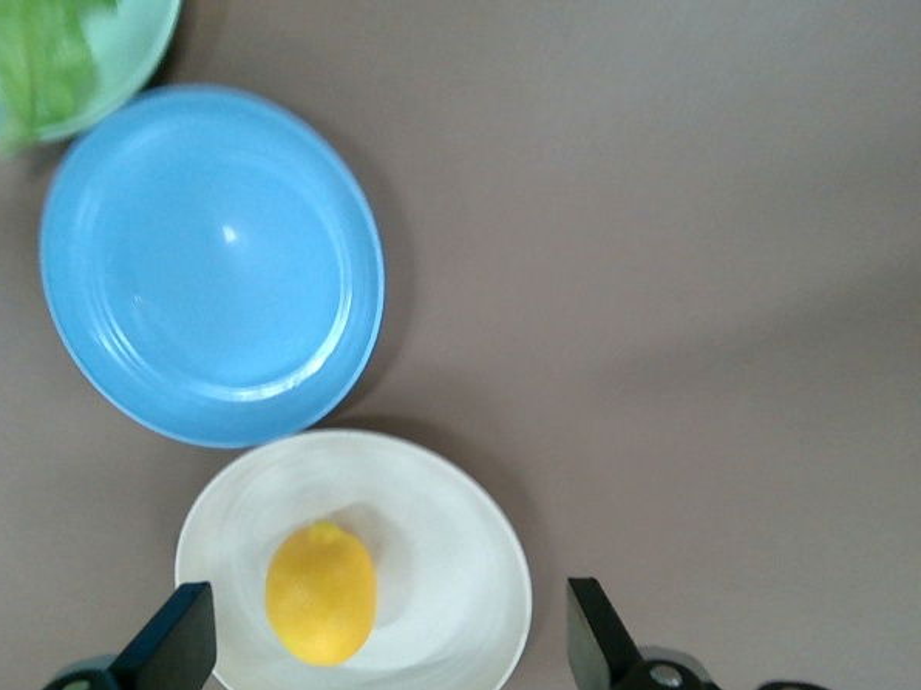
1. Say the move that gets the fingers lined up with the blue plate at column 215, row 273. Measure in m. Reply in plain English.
To center the blue plate on the tool axis, the gripper moves 0.11 m to the left and 0.10 m up.
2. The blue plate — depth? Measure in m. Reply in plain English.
Along the camera's viewing axis, the blue plate is 0.34 m out.
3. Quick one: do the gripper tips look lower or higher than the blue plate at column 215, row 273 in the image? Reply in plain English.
The gripper tips are lower in the image.
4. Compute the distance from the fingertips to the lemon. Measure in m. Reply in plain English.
The straight-line distance between the gripper tips and the lemon is 0.18 m.
